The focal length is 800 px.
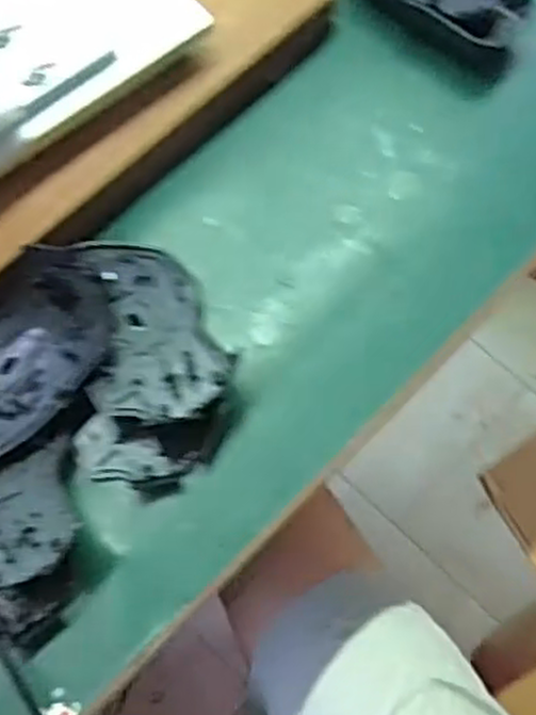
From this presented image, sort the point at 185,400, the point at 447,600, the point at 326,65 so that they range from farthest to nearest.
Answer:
the point at 447,600 → the point at 326,65 → the point at 185,400

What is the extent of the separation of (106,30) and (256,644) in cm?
40.0

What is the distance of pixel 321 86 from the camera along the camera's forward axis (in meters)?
0.482

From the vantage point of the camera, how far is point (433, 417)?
1.176 meters

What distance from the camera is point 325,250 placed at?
1.476 feet

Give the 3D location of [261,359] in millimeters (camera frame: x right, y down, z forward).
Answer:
(-3, 1, 422)

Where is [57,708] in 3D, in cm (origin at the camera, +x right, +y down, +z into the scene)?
(-9.5, 15.8, 35.6)

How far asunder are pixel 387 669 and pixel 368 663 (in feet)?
0.042

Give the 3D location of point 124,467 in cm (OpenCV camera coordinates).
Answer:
(-7.0, 5.4, 39.1)

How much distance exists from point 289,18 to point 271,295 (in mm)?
160

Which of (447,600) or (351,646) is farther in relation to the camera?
(447,600)

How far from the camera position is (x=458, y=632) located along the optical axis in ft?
3.484

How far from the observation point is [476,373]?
119.3 centimetres

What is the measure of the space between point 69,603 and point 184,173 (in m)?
0.239

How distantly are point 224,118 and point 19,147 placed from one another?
4.61 inches

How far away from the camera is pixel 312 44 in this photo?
0.490 m

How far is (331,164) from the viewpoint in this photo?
469mm

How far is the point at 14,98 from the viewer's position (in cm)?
39.1

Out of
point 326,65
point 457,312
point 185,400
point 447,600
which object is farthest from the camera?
point 447,600

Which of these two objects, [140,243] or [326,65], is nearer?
[140,243]

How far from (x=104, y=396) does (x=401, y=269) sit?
0.576 ft

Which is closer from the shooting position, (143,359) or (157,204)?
(143,359)

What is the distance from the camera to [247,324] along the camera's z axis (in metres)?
0.430
